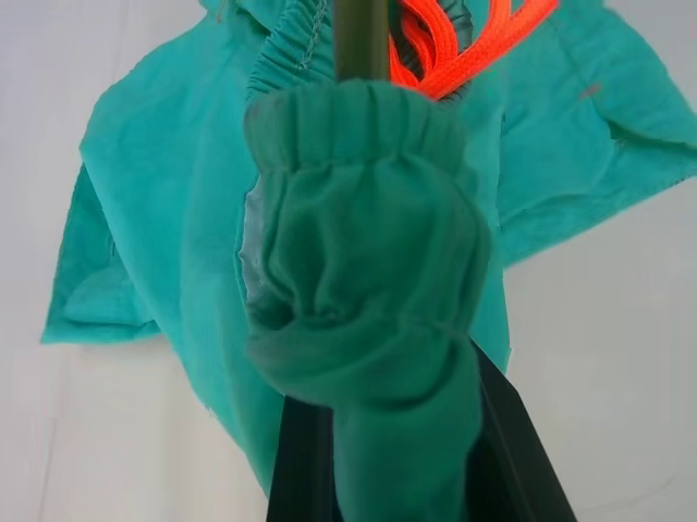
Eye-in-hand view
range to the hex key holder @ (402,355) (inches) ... not in this picture
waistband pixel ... (359,282)
